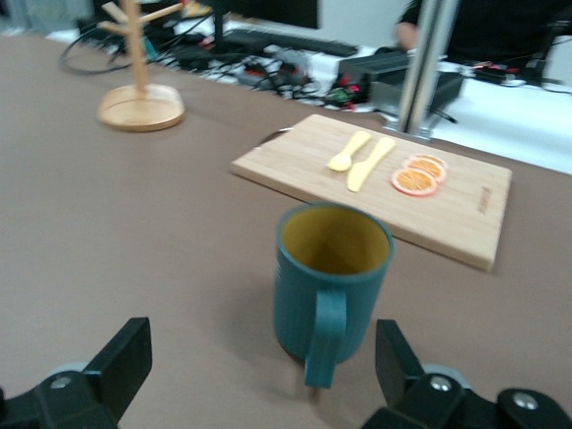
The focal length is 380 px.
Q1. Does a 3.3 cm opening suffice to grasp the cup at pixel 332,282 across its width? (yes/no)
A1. no

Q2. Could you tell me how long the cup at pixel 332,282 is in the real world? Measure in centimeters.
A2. 12.0 cm

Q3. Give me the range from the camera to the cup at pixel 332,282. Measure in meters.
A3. 0.232 m

